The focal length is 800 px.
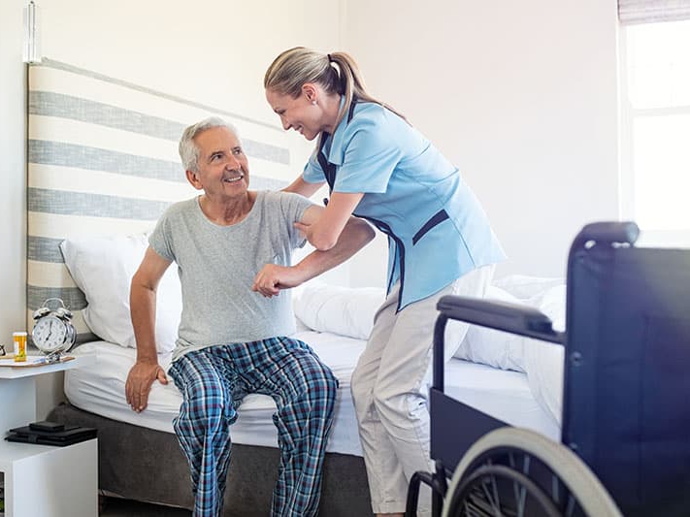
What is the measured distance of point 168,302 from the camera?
8.52ft

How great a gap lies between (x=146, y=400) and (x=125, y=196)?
32.7 inches

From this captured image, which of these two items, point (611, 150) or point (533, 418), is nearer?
point (533, 418)

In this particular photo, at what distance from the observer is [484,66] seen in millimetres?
4185

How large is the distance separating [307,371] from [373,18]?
9.63 feet

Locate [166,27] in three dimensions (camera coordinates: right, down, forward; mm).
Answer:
(-690, -892, 3073)

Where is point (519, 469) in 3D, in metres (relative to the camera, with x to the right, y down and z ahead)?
(0.24, 0.29, 1.09)

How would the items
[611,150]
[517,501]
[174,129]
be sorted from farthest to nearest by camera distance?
[611,150], [174,129], [517,501]

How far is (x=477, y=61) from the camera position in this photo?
4201 mm

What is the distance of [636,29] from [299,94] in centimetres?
282

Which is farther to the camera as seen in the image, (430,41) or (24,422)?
(430,41)

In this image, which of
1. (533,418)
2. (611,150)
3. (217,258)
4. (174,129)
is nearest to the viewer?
(533,418)

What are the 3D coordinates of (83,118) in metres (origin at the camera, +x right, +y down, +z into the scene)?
(-0.84, -0.45, 2.56)

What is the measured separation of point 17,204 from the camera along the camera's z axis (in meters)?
2.41

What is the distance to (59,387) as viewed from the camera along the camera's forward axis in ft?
8.32

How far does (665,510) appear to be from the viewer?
1087 millimetres

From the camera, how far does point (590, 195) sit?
3989mm

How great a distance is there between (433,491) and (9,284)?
5.06 feet

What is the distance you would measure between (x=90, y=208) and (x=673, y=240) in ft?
9.29

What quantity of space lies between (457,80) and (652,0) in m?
1.02

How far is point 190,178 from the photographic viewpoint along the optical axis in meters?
2.24

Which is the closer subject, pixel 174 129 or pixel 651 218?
pixel 174 129

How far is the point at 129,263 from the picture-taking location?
2.55 metres
